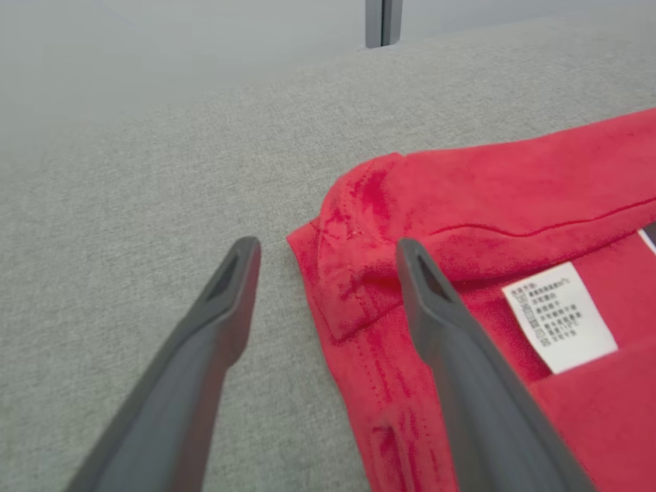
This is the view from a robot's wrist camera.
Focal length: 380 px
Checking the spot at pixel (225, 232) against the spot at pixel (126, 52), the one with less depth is the spot at pixel (225, 232).
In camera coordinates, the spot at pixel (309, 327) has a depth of 0.149 metres.
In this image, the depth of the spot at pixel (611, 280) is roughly 0.144 metres.
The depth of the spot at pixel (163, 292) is 0.166 metres.
